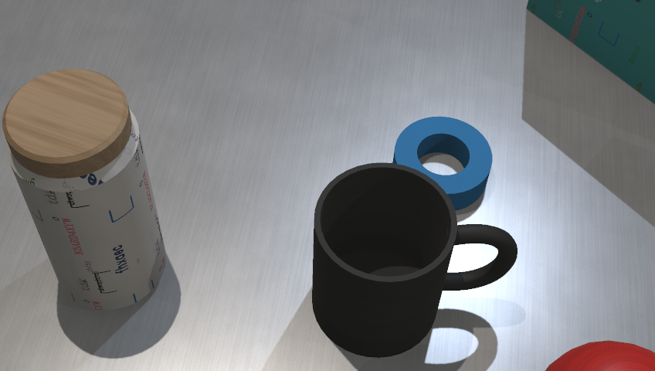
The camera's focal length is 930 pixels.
The real width of the jar is roughly 0.06 m.
Given the jar and the roll of tape, the farther one from the lens is the roll of tape.
